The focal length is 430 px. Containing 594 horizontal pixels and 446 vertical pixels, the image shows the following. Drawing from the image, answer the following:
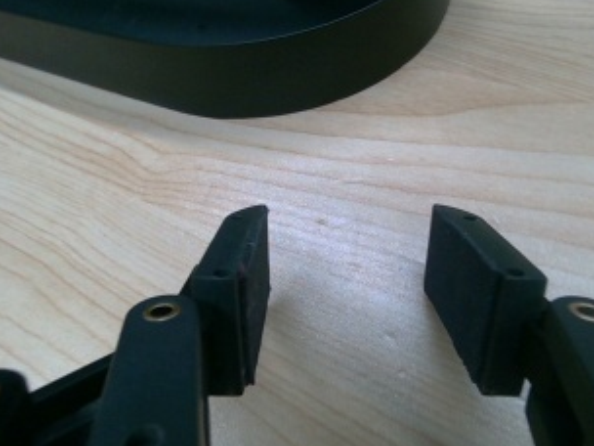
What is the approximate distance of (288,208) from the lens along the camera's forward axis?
12.7 centimetres

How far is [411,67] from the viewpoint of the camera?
0.15 metres

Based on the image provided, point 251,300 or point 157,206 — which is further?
point 157,206

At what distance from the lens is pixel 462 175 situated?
124 millimetres

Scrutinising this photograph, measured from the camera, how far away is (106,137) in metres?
0.15

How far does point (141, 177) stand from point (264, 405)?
0.09 m

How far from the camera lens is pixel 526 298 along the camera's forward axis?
0.07 m

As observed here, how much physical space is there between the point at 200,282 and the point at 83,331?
6.6cm

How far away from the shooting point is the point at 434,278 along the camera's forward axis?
98 millimetres

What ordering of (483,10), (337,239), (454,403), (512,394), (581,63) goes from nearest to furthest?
(512,394), (454,403), (337,239), (581,63), (483,10)

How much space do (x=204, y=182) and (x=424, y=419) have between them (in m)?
0.09

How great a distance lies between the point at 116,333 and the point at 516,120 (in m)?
0.13

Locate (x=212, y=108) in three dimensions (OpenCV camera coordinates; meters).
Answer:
(-0.029, -0.039, 0.147)

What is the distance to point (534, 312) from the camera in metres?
0.07

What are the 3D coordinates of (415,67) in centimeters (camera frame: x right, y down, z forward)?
(4.2, -5.5, 15.0)

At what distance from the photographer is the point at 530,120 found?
0.13m

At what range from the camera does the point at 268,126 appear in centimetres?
14.6

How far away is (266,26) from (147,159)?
0.07 metres

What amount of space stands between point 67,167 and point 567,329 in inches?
6.05

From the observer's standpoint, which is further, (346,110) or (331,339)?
(346,110)

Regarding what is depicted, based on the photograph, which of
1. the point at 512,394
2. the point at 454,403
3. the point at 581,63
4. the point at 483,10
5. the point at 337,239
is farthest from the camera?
the point at 483,10

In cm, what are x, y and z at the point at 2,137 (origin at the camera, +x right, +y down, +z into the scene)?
(-11.1, -3.2, 16.4)

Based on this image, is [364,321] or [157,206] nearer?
[364,321]
